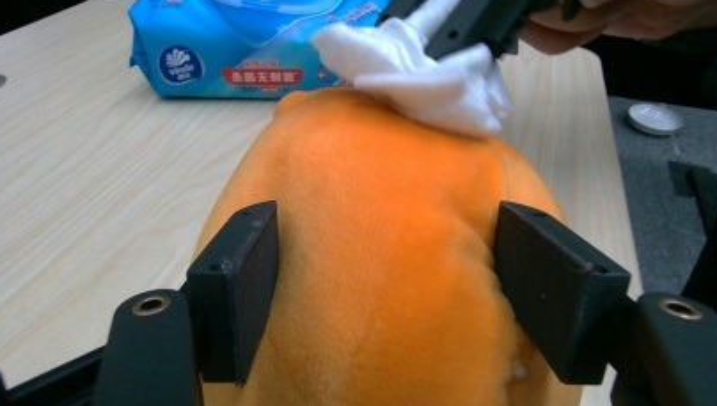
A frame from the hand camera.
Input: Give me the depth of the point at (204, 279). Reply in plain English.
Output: The depth of the point at (204, 279) is 6.2 cm.
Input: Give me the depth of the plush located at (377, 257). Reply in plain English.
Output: In camera coordinates, the plush located at (377, 257) has a depth of 8.0 cm.
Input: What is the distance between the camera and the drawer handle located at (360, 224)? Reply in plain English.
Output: I can't find the drawer handle in this picture.
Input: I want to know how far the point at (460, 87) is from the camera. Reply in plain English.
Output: The point at (460, 87) sits 9.9 cm from the camera.
